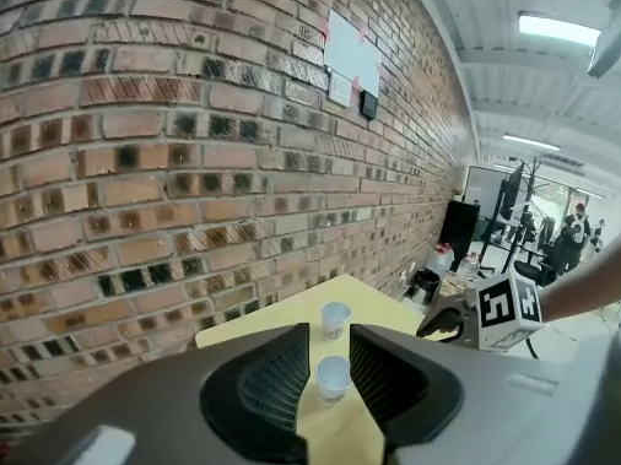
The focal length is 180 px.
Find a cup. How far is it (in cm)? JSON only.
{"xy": [336, 313], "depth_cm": 47.8}
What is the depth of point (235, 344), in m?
0.073
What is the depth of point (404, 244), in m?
1.312
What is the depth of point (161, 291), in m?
0.321
